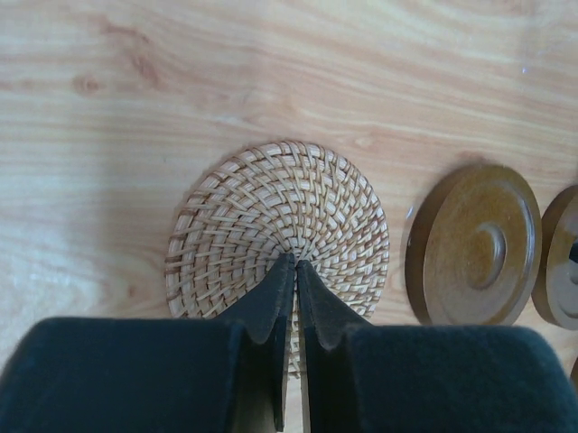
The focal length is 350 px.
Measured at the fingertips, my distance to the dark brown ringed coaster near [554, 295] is 22.3 cm.
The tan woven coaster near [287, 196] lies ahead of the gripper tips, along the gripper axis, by 1.9 cm.
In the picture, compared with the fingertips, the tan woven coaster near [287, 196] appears higher.
